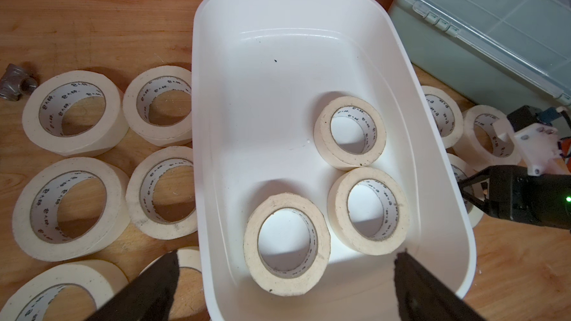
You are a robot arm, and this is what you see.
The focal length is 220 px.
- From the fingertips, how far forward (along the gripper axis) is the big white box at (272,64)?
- approx. 0.361 m
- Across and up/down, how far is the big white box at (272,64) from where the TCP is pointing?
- 0.019 m left, then 0.024 m up
